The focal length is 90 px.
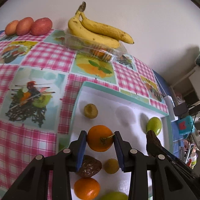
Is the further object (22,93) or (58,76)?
(58,76)

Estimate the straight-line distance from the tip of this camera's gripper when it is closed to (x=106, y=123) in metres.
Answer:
0.046

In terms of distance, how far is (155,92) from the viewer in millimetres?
327

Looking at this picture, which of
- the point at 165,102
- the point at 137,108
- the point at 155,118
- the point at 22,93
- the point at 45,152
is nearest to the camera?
the point at 45,152

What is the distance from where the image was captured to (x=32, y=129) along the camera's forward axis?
4.51 inches

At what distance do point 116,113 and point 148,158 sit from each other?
132 millimetres

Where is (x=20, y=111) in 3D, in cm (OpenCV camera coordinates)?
(-13.4, 1.6, 11.5)

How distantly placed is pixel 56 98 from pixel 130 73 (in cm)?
25.2

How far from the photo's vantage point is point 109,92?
0.607 feet

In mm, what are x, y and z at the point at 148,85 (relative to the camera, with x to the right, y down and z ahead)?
(186, -60, 329)

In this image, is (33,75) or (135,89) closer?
(33,75)

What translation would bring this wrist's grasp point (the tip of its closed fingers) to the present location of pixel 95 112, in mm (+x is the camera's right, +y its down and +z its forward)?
(-6, -27, 23)

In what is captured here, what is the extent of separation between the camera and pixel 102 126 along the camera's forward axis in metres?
0.110

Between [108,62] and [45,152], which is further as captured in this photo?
[108,62]

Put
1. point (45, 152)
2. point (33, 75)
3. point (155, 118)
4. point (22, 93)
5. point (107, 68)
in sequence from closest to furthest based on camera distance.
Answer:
1. point (45, 152)
2. point (22, 93)
3. point (33, 75)
4. point (155, 118)
5. point (107, 68)

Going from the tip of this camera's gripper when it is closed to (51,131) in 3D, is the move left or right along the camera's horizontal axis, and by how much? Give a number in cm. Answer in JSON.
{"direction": "left", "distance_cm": 7.4}

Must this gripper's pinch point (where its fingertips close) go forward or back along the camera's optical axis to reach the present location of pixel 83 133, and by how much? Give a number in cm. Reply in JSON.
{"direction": "back", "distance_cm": 2.5}

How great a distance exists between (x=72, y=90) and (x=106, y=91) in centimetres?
6.7

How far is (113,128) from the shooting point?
0.566 ft

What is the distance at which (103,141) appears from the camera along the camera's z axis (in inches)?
3.89

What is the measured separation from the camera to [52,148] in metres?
0.115

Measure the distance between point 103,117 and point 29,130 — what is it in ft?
0.439

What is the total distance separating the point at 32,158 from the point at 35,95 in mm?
106

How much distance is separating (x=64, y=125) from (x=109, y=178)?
12.2 cm

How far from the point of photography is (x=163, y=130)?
0.807ft

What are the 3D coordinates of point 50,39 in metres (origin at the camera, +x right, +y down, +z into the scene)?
(-0.160, -0.204, 0.231)

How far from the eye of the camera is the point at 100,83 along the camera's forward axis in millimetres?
208
